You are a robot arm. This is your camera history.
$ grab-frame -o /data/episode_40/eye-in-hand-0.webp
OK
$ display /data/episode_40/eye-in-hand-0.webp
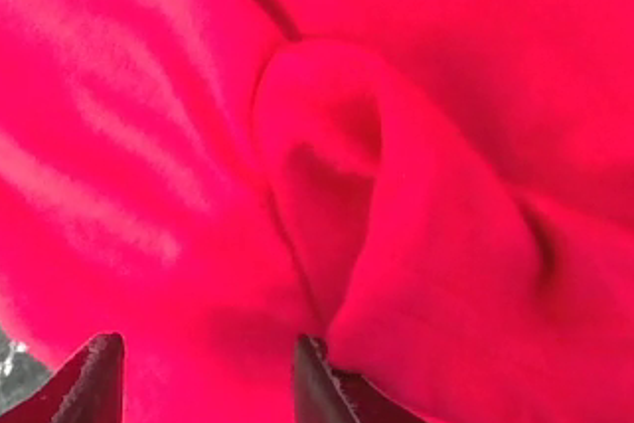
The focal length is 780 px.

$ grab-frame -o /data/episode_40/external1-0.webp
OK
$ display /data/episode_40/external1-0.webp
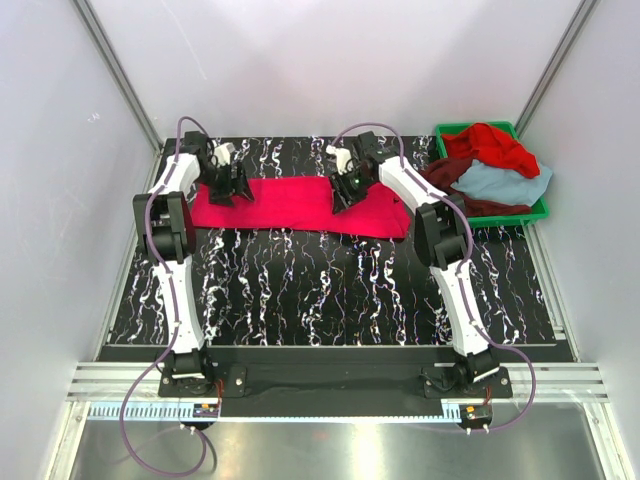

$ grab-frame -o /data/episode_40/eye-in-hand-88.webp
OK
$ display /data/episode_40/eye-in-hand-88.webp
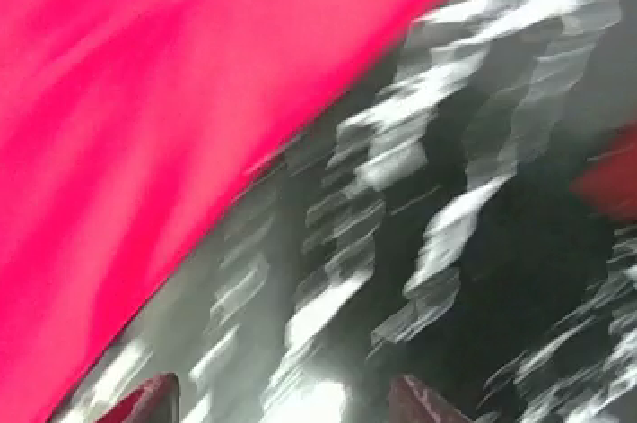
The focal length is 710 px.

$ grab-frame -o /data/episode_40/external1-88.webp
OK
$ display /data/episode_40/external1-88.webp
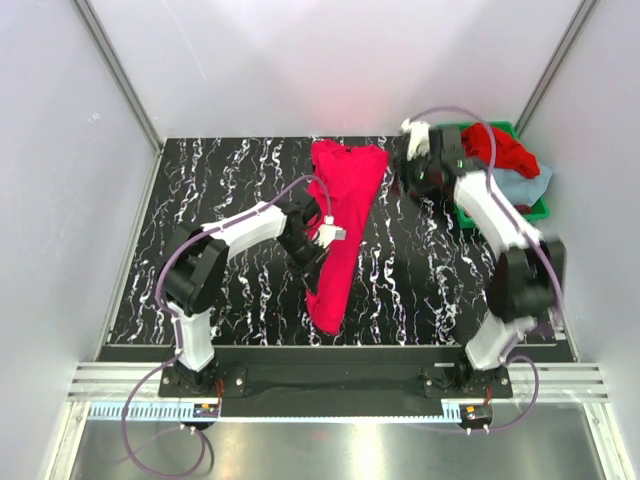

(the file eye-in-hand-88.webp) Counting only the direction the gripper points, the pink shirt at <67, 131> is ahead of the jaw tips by 17 centimetres.
